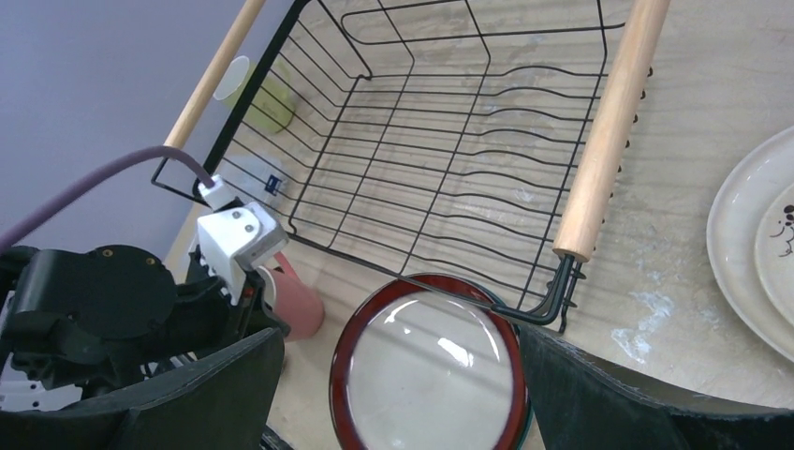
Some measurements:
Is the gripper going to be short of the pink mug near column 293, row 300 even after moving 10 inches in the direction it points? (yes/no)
No
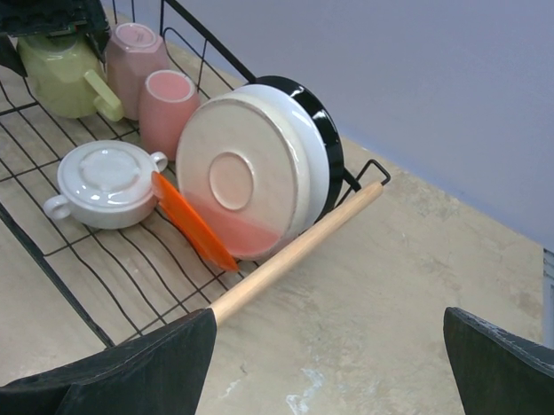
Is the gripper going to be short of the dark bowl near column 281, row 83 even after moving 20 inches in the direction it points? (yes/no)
No
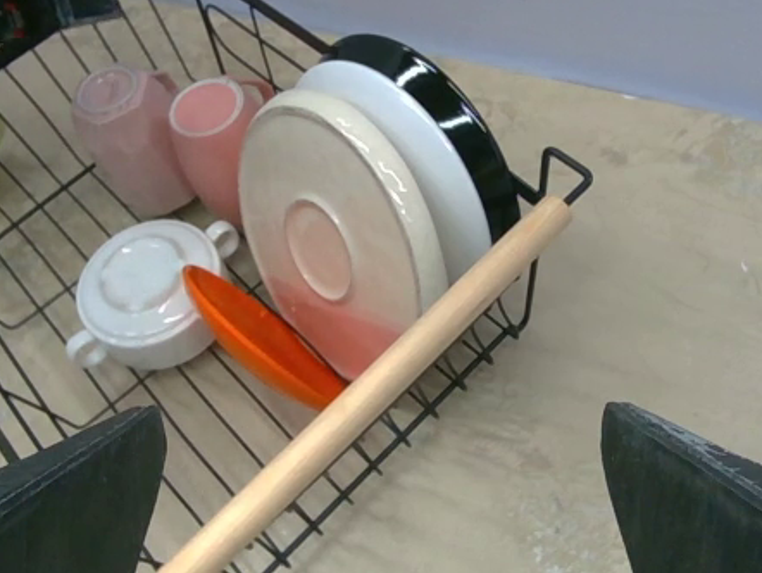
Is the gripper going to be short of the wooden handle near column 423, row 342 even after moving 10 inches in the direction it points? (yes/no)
No
